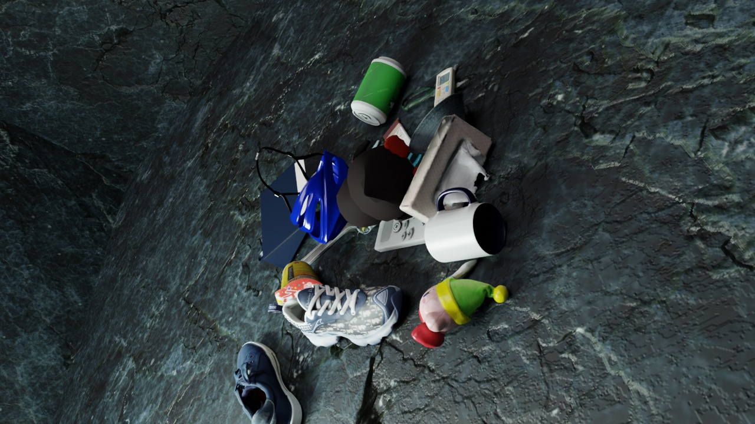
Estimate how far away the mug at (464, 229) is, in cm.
82.8
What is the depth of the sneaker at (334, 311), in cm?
96.1
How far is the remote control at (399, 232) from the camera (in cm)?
99.7
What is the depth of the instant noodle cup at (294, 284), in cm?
112.9
